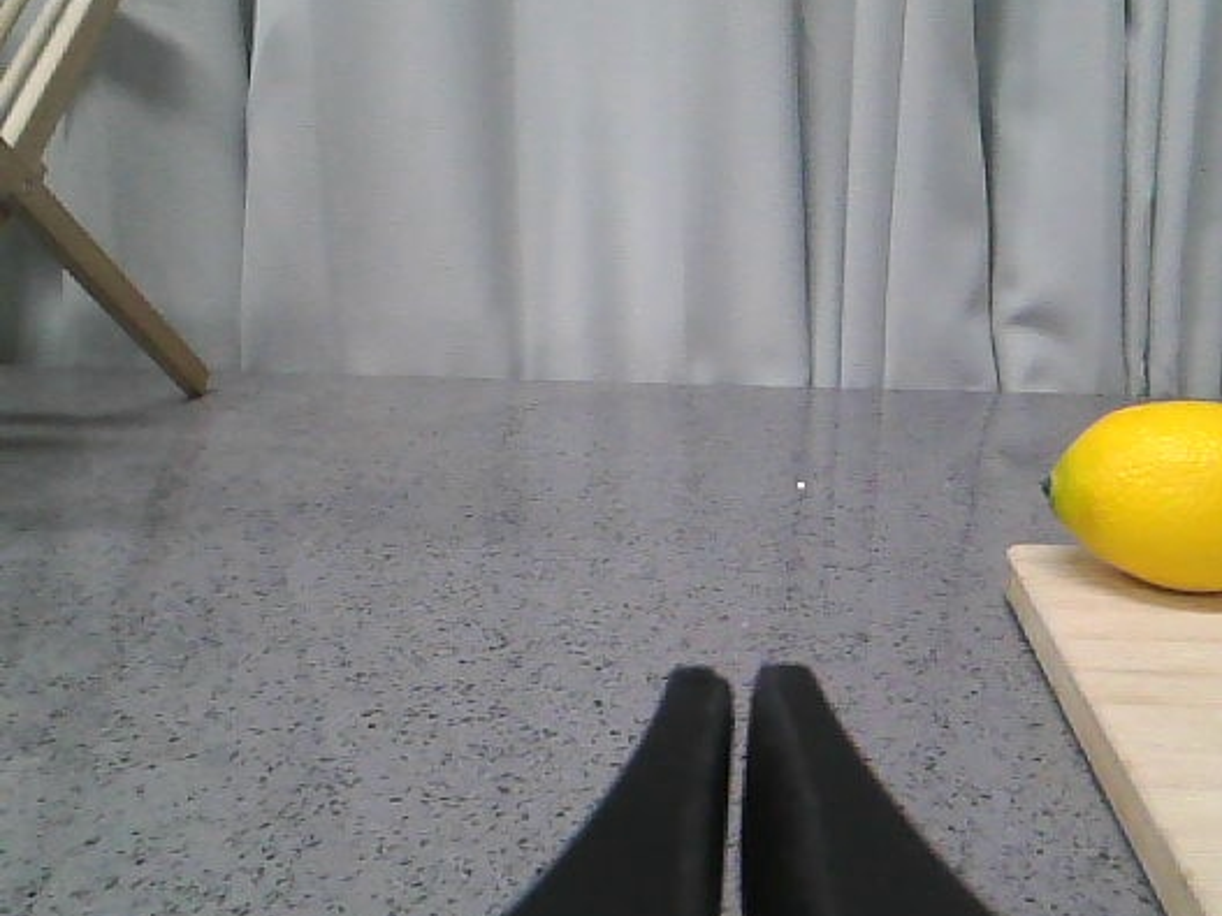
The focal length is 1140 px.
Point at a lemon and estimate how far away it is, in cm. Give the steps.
Location: (1202, 497)
Endpoints: (1189, 402), (1189, 590)
Size in the image = 590 − 402 = 188 px
Physical size ≈ 6.3 cm
Distance = focal length × physical size / size in the image = 1140 × 6.3 / 188 = 38.2 cm
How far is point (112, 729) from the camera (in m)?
0.33
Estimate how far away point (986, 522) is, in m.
0.51
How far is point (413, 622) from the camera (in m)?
0.40
